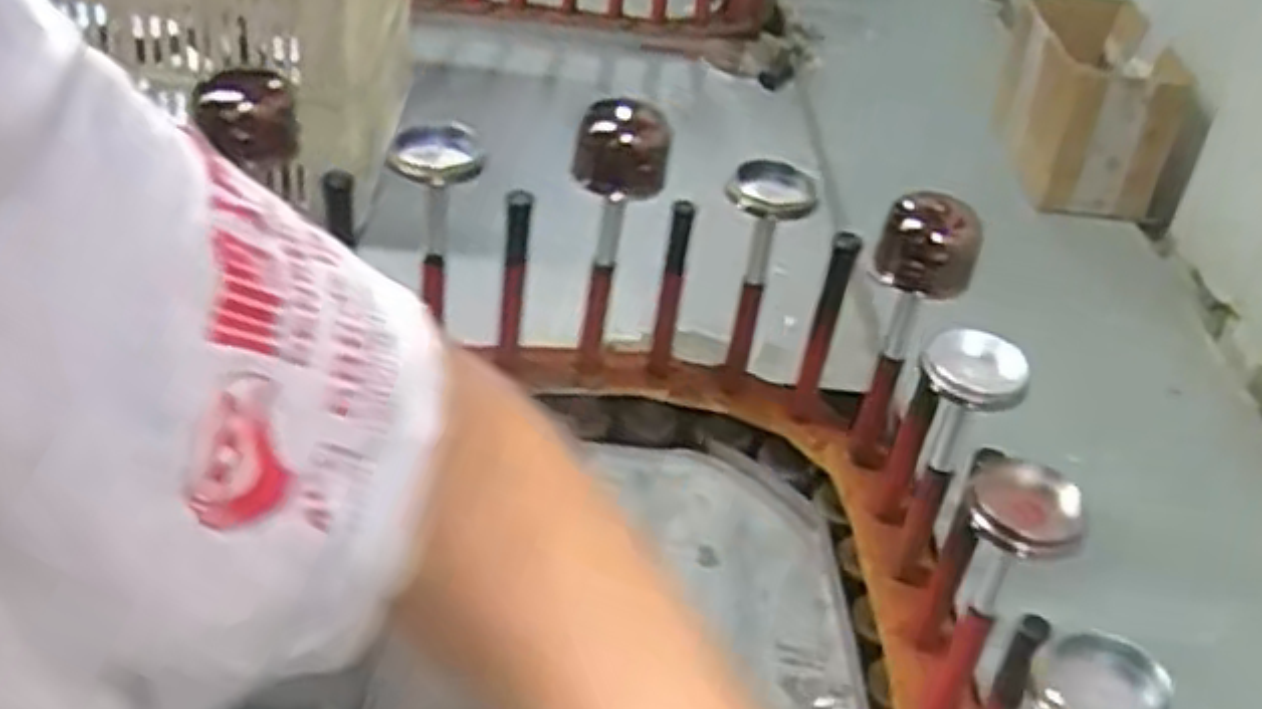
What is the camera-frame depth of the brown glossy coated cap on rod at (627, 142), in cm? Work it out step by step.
Edges: (621, 97), (621, 200)
Physical size parallel to the image plane ≈ 6.3 cm
Apparent size = 200 - 97 = 103 px
Focal length ≈ 1250 px
Depth = focal length * physical size / apparent size = 1250 * 6.3 / 103 = 76.5 cm
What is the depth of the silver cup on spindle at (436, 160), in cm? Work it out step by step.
Edges: (386, 157), (485, 157)
Physical size parallel to the image plane ≈ 6.0 cm
Apparent size = 485 - 386 = 99 px
Depth = focal length * physical size / apparent size = 1250 * 6.0 / 99 = 75.8 cm
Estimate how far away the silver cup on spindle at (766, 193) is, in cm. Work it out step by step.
Edges: (726, 186), (819, 201)
Physical size parallel to the image plane ≈ 5.9 cm
Apparent size = sqrt((819 - 726)^2 + (201 - 186)^2) = 94 px
Depth = focal length * physical size / apparent size = 1250 * 5.9 / 94 = 78.5 cm
